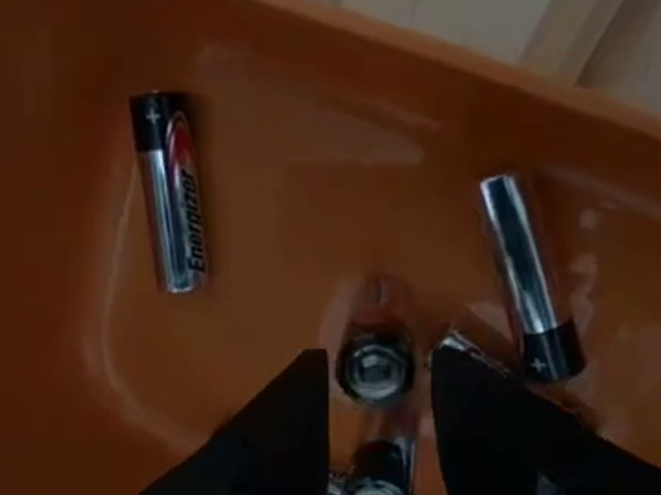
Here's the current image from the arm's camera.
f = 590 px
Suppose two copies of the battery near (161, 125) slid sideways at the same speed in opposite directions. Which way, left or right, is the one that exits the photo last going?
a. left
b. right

b. right

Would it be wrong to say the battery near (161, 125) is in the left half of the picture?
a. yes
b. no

b. no

